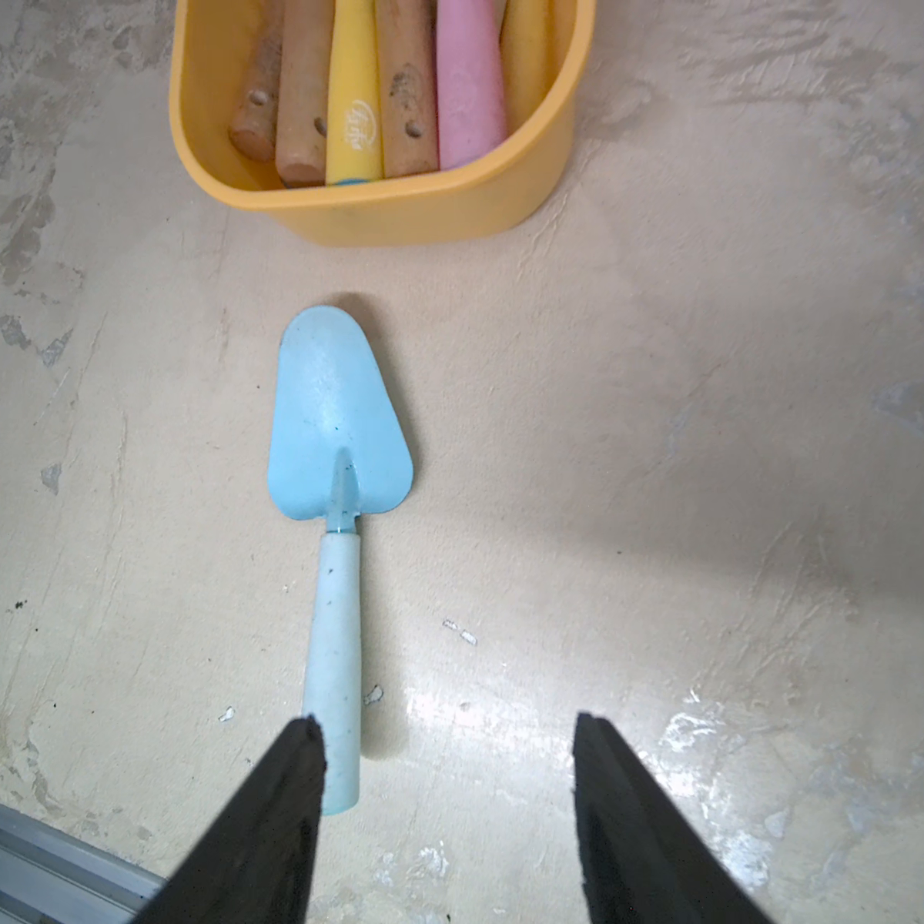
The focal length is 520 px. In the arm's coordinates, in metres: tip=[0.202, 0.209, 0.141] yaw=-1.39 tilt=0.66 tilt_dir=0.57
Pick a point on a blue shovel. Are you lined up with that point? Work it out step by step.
Blue shovel: at (336, 433)
Where the gripper would land if lowered straight down: (534, 631)
Offset right in the picture ~ -0.091 m
Offset up in the picture ~ 0.082 m
Picture right, in the arm's axes = (cos(yaw), sin(yaw)) = (cos(-1.39), sin(-1.39)) = (0.180, -0.984)
Picture up, in the arm's axes = (-sin(yaw), cos(yaw)) = (0.984, 0.180)
Move = offset right * picture right + offset up * picture up = -0.091 * (0.180, -0.984) + 0.082 * (0.984, 0.180) = (0.064, 0.104) m
New position = tip + move = (0.202, 0.209) + (0.064, 0.104) = (0.266, 0.313) m
Length of the move = sqrt(0.064**2 + 0.104**2) = 0.122 m
Lined up (within 0.02 m)? 0.122 >= 0.02, so no
